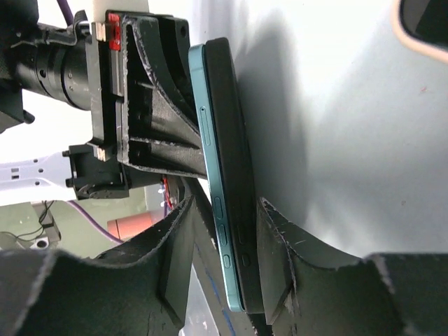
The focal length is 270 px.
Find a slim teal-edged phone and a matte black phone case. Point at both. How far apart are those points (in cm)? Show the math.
Slim teal-edged phone: pixel (197, 61), depth: about 14.8 cm
Matte black phone case: pixel (232, 143), depth: about 14.9 cm
Offset across the image: about 4.8 cm
Depth offset = 14.9 - 14.8 = 0.1 cm
Straight-line distance = sqrt(offset across the image^2 + depth offset^2) = sqrt(4.8^2 + 0.1^2) = 4.8 cm
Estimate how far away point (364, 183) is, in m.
0.114
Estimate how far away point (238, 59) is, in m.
0.196
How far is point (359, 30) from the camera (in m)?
0.104
